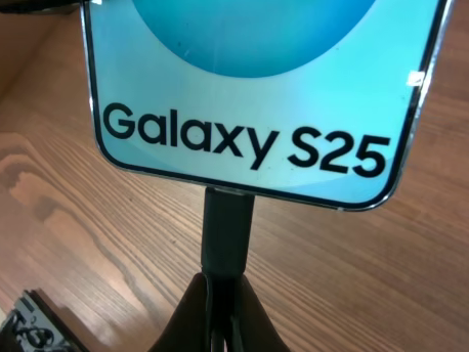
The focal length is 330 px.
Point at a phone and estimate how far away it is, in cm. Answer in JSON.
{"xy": [261, 79], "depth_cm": 6.3}
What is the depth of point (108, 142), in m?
0.077
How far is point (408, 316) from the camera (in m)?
0.333
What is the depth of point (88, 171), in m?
0.565
